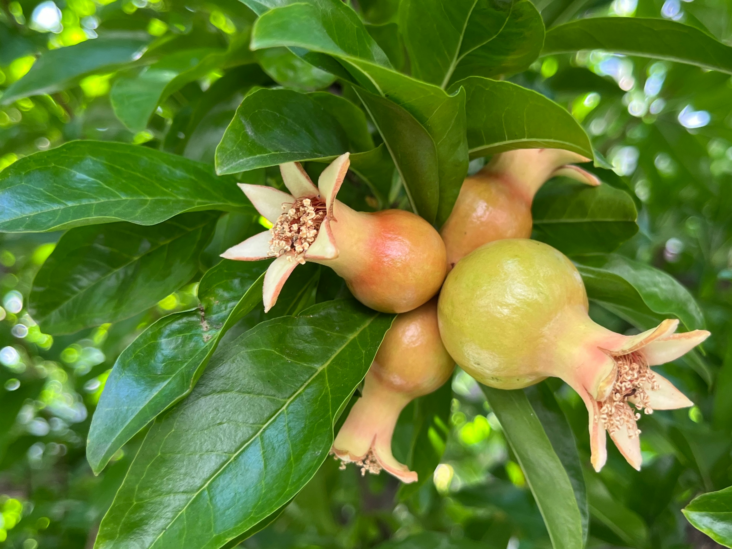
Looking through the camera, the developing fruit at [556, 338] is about 0.13 m away.
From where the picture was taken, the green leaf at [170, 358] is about 0.14 m away.
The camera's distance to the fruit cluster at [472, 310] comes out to 0.13 m.
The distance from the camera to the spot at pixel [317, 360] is 0.14 m.
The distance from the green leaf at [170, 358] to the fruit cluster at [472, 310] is 0.06 m.
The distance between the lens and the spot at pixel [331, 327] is 0.15 m.
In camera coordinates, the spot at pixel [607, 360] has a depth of 0.13 m.
